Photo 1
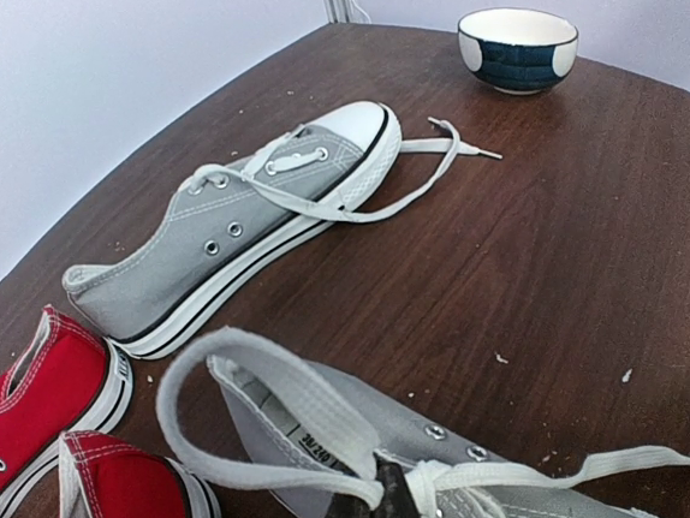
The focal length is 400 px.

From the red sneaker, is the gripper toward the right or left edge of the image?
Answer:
right
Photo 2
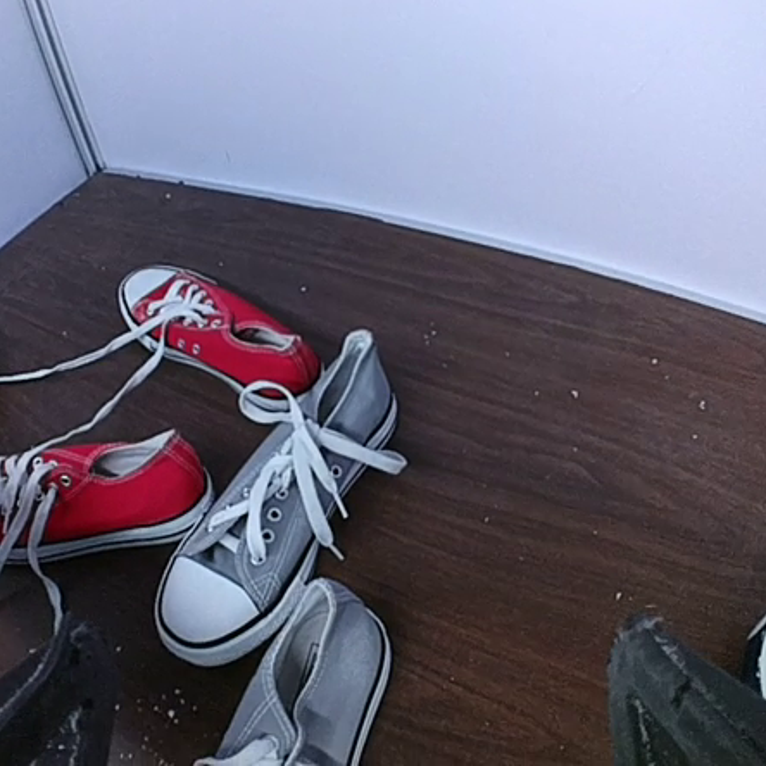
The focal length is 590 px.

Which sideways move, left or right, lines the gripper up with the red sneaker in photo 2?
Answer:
left
